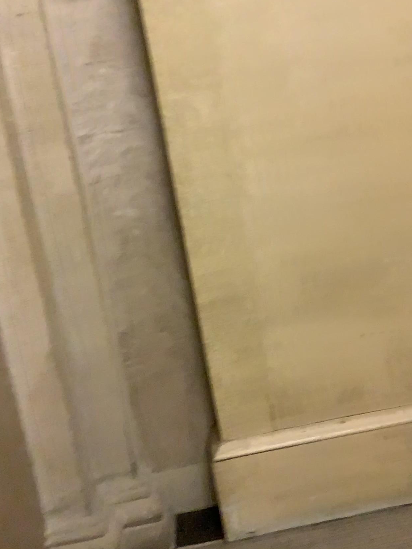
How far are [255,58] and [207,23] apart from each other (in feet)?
0.73

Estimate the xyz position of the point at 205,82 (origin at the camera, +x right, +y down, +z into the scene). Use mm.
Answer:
(-3, -736, 2007)

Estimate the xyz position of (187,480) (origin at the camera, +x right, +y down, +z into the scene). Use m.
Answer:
(-0.08, 0.95, 2.47)

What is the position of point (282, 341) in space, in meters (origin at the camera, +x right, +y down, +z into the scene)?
(0.31, 0.27, 2.18)

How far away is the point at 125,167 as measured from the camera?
2264 mm

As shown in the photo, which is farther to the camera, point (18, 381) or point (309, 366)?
point (309, 366)

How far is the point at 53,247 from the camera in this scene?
2124 mm

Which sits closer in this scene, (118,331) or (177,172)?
(177,172)

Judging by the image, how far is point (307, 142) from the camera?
2074mm

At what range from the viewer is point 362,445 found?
7.22 ft

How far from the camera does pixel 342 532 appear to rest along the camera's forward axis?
213cm

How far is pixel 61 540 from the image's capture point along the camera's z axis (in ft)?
6.67

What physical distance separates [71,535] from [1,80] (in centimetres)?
176

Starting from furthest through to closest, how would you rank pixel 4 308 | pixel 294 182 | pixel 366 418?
pixel 366 418 > pixel 294 182 > pixel 4 308

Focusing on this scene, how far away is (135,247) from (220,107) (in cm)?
70

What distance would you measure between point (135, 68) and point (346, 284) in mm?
1266

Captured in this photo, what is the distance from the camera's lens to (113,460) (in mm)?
2329

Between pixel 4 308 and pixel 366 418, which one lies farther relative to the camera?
pixel 366 418

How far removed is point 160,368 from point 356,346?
2.83 feet

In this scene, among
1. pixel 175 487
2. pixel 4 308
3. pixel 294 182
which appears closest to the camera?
pixel 4 308

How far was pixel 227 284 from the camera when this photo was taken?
2.12 meters

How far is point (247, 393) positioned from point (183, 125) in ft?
3.63

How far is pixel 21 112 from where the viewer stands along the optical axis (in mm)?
2039
